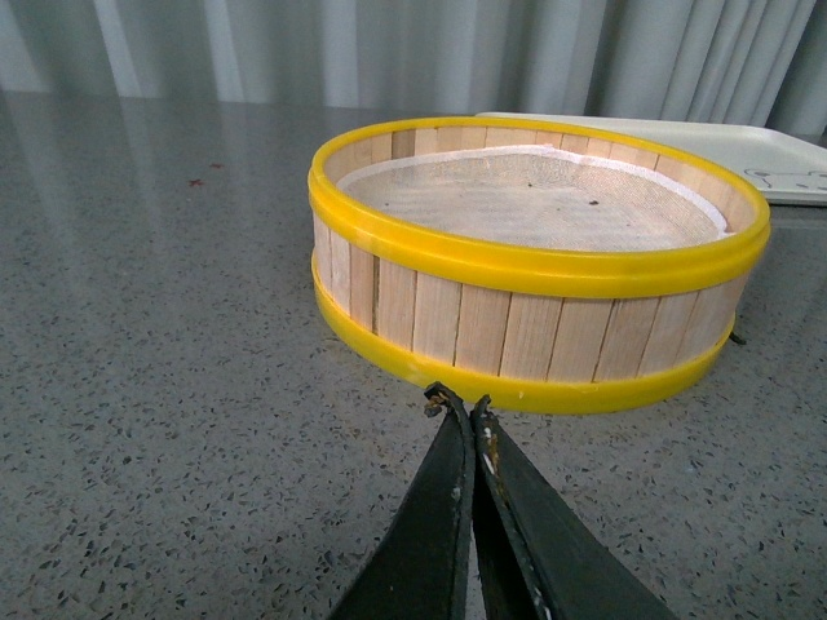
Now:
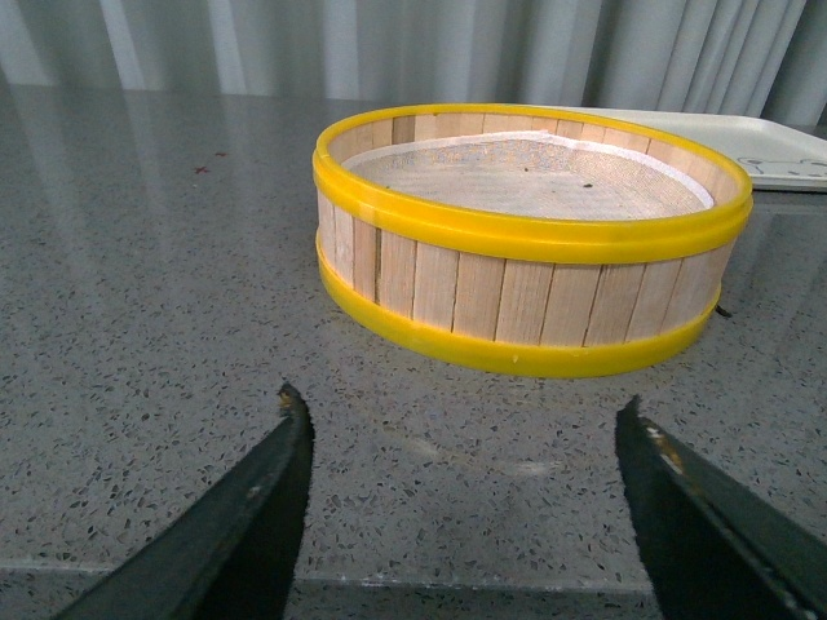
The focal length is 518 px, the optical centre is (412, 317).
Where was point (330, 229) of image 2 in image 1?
[326, 253]
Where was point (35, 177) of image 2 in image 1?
[24, 190]
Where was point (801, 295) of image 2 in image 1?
[817, 319]
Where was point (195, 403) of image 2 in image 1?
[181, 444]
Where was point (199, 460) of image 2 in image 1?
[183, 511]
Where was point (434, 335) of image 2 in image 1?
[435, 368]
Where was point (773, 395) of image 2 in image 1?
[794, 434]
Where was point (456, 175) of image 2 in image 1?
[458, 190]
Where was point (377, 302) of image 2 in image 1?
[375, 332]
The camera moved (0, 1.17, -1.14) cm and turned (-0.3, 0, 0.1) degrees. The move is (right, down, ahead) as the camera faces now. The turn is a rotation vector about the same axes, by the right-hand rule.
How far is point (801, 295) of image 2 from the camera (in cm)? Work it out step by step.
In image 1: (817, 319)
Lens distortion: small
Corrected for the turn = (817, 319) rotated by (0.3, 0, -0.1) degrees = (817, 316)
Disparity in y = 316 - 295 = 21 px
Pixels from centre = 316 - 317 = -1 px
Depth = (focal length * move down - pixels from centre * move ahead) / disparity = (518 * 1.17 - (-1) * (-1.14)) / 21 = (606.06 - 1.14) / 21 = 604.92 / 21 = 28.8 cm
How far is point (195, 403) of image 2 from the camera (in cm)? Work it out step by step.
In image 1: (181, 444)
Lens distortion: small
Corrected for the turn = (181, 444) rotated by (0.3, 0, -0.1) degrees = (182, 442)
Disparity in y = 442 - 403 = 39 px
Pixels from centre = 442 - 317 = 125 px
Depth = (focal length * move down - pixels from centre * move ahead) / disparity = (518 * 1.17 - 125 * (-1.14)) / 39 = (606.06 - (-142.5)) / 39 = 748.56 / 39 = 19.2 cm
